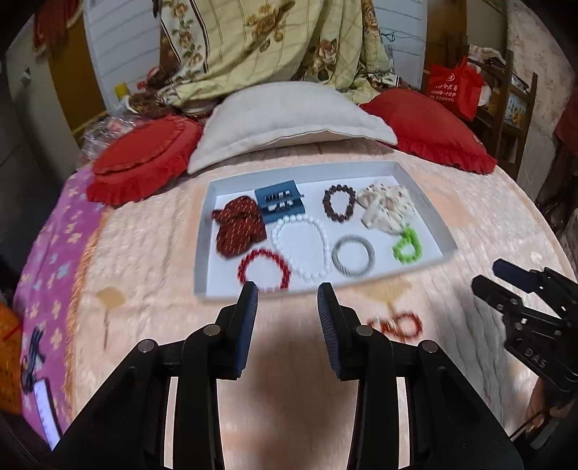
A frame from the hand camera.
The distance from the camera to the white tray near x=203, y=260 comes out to 10.6 in.
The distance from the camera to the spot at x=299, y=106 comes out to 15.0 in.
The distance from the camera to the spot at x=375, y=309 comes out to 9.1 in.
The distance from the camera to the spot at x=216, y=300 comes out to 9.2 in.
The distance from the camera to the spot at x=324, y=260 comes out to 10.7 in.
